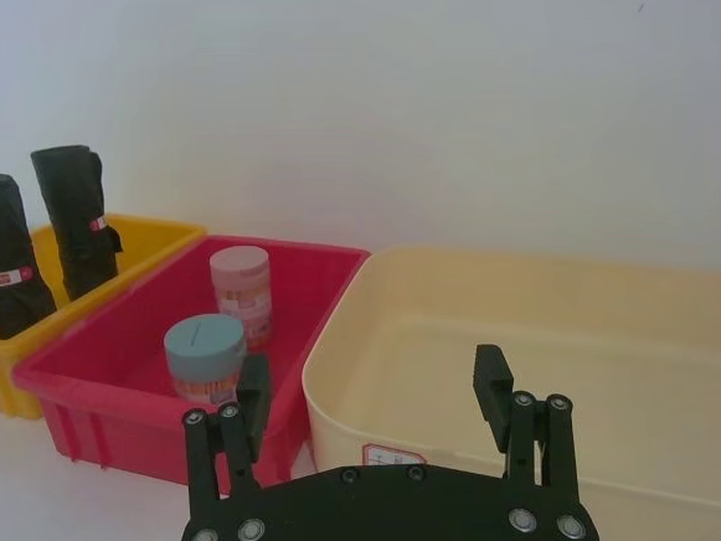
### Which is nearer to us in this shot, the spot at pixel <117, 178> or the spot at pixel <370, 319>?
spot at pixel <370, 319>

### For this image, determine the depth of the spot at pixel <676, 181>. Measure in millimetres. Just the number.
428

### Less than 400 mm between the lens and the spot at pixel <493, 384>?
yep

### Could you estimate how far the spot at pixel <159, 398> is from the camera (millimetres)? Just the number.
271

### Camera distance of the spot at pixel <253, 287> (millimetres)? Just the number.
406

